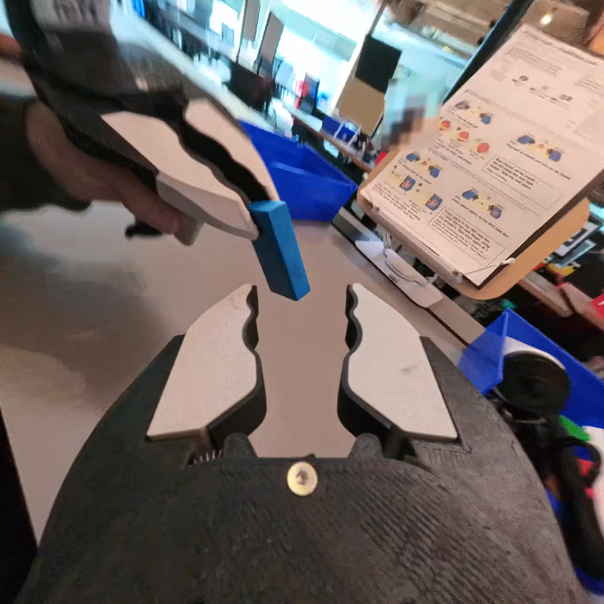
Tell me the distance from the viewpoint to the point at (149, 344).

21.9 cm.

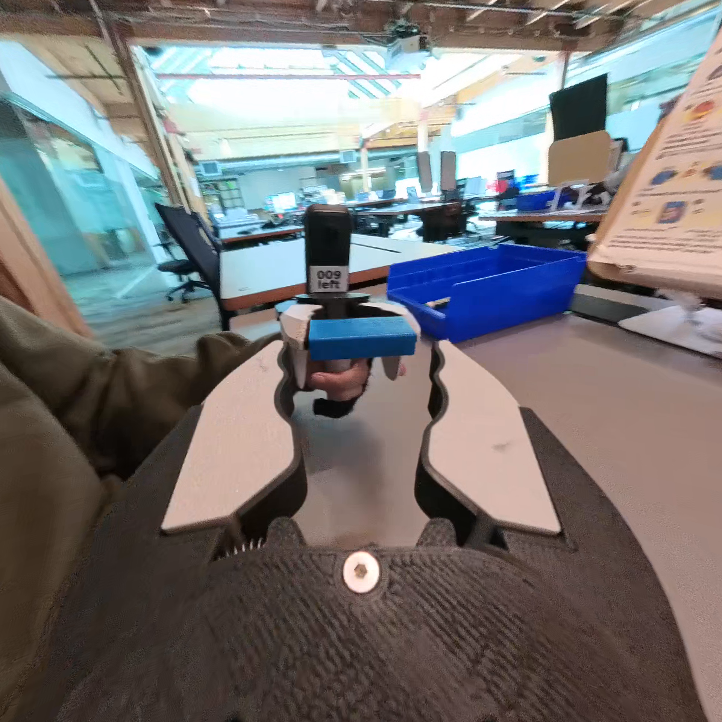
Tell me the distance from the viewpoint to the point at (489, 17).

475.2 cm.

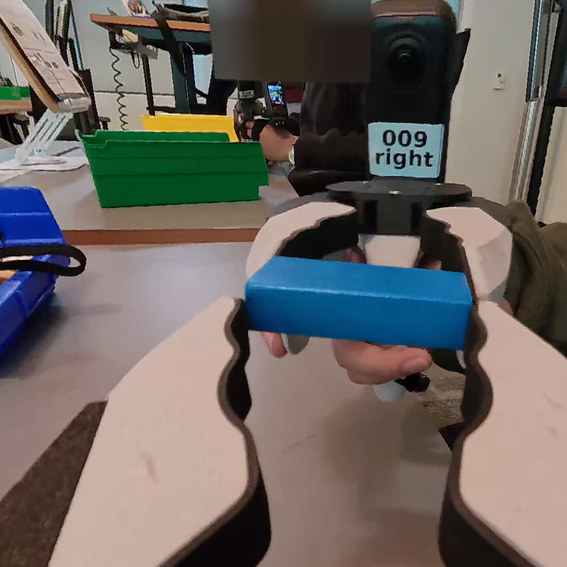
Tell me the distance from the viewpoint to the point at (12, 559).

6.5 cm.

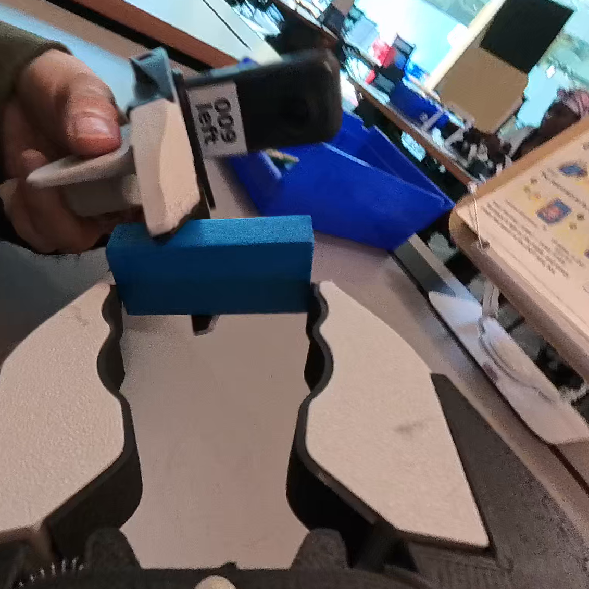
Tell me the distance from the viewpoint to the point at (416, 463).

7.5 cm.

